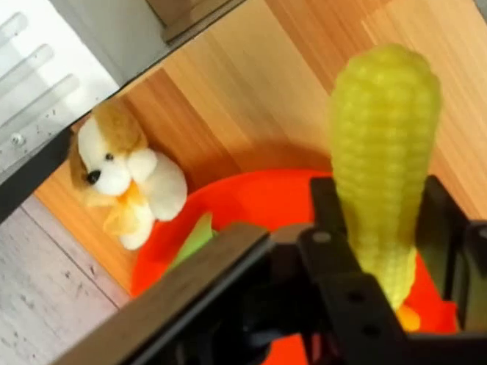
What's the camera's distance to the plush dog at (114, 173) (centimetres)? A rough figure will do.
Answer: The camera is 25 cm from the plush dog at (114, 173).
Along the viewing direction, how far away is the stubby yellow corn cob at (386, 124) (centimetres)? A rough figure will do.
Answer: Close to 14 cm.
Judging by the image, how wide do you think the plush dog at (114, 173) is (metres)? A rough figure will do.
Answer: Just about 0.04 m.
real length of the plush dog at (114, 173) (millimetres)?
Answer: Estimated 61 mm.
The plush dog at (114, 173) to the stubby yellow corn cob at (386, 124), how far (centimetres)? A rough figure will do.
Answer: Just about 16 cm.
